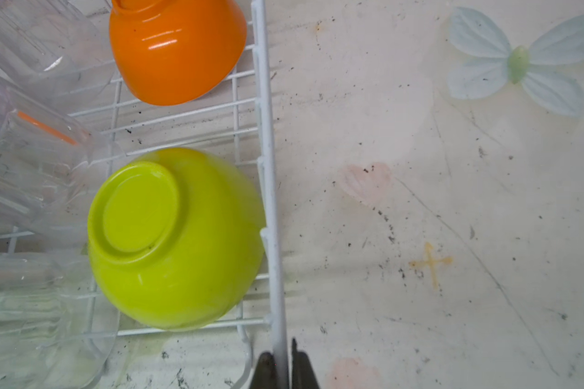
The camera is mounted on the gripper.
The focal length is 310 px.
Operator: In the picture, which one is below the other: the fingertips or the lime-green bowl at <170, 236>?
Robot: The fingertips.
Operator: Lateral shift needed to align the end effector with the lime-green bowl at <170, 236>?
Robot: Left by 4.9 cm.
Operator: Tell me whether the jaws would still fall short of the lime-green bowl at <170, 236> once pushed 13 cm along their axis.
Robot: No.
